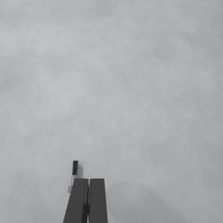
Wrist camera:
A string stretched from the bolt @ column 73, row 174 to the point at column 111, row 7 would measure 24 centimeters.
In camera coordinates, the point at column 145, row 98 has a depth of 21 centimeters.
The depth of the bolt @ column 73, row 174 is 17 centimeters.
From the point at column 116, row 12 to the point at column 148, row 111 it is 16 centimeters.
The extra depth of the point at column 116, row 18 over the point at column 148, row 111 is 6 centimeters.
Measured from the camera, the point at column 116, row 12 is 28 centimeters away.
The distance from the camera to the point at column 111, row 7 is 28 centimeters.
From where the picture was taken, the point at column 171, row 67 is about 24 centimeters away.
